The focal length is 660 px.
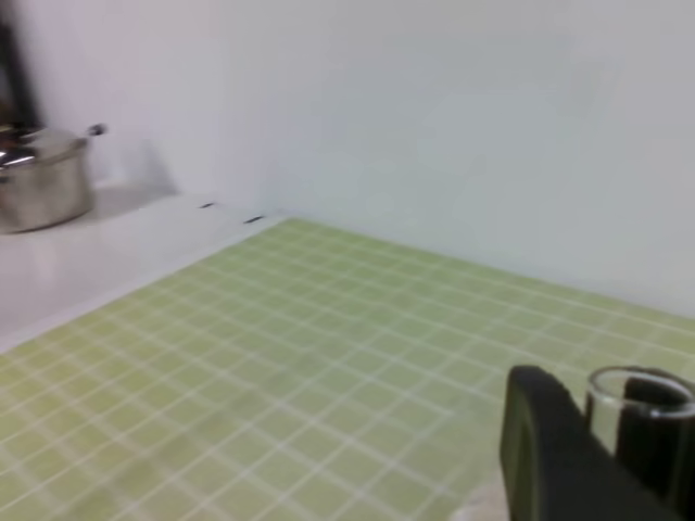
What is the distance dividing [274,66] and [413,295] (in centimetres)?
43.0

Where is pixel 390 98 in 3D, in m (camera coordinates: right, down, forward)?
(0.070, -0.234, 0.854)

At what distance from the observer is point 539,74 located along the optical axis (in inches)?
27.69

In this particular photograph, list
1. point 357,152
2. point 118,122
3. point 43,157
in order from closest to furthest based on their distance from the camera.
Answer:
point 357,152
point 43,157
point 118,122

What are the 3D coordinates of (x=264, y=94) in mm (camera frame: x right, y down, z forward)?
(-111, -287, 1028)

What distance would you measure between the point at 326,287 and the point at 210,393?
0.239 metres

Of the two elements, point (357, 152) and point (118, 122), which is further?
point (118, 122)

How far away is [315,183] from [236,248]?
0.521ft

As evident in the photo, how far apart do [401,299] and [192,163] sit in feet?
2.057

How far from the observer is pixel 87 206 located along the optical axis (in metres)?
1.287

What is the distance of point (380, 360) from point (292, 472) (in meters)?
0.173

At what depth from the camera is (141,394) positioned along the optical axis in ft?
2.184

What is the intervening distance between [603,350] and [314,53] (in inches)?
21.62

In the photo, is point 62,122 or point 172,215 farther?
point 62,122

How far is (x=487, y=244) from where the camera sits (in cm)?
83.8

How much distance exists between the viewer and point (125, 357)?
0.736m

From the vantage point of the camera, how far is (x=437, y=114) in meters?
0.813

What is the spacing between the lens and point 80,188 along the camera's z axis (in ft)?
4.152

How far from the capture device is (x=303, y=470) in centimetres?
53.9

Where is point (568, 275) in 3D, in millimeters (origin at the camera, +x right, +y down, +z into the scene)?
(271, -5, 774)

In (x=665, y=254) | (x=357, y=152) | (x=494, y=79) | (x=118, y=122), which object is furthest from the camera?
(x=118, y=122)

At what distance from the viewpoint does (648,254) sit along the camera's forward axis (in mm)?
699

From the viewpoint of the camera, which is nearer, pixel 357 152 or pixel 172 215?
pixel 357 152
